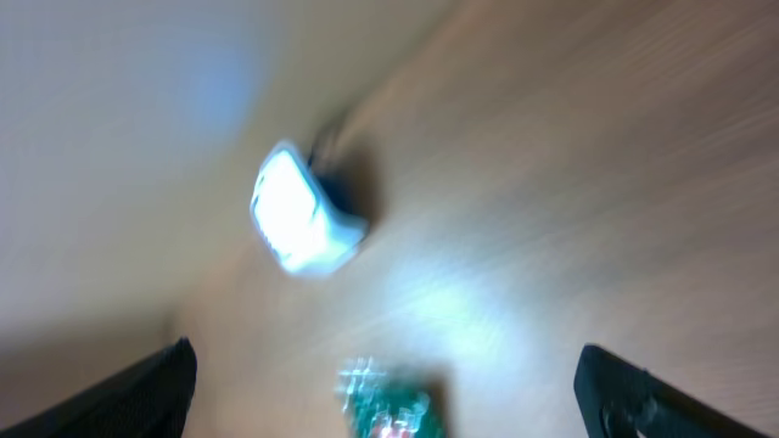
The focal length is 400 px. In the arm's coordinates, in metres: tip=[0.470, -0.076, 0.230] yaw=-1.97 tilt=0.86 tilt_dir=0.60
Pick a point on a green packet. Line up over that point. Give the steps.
Green packet: at (387, 408)
Spot straight below the gripper: (636, 269)
Offset right in the image ≈ -0.229 m
Offset up in the image ≈ -0.170 m
Image right, in the arm's axes = (cos(yaw), sin(yaw)) = (cos(-1.97), sin(-1.97)) = (-0.389, -0.921)
Image up, in the arm's axes = (-sin(yaw), cos(yaw)) = (0.921, -0.389)
Move = offset right × image right + offset up × image up = -0.229 × (-0.389, -0.921) + (-0.170) × (0.921, -0.389) = (-0.067, 0.277) m
Target = tip + move = (0.470, -0.076) + (-0.067, 0.277) = (0.403, 0.201) m
Length of the move = √((-0.067)² + 0.277²) = 0.285 m
Already lined up (within 0.02 m)? 0.285 ≥ 0.02, so no
